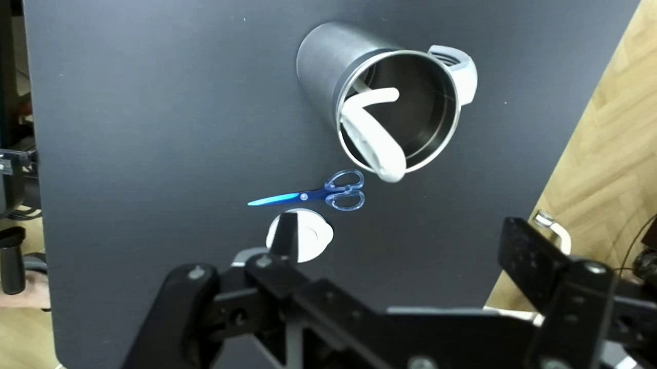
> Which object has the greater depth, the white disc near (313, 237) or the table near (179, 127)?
white disc
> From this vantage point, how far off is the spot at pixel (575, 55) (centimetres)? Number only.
49.8
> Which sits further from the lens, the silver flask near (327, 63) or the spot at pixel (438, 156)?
spot at pixel (438, 156)
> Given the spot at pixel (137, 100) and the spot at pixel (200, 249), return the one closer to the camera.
spot at pixel (137, 100)
